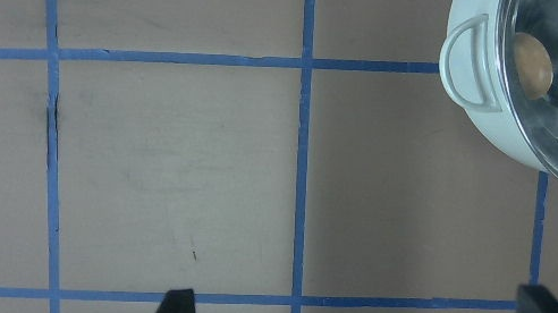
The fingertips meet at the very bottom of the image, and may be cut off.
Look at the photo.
**Estimate the sideways and vertical offset of the pot at column 555, row 60 from the gripper's line of sight. A rough figure will do.**
209 millimeters right / 69 millimeters up.

**How far does the hand need to go straight ahead to be even with the pot at column 555, row 60? A rough figure will do.**
322 millimeters.

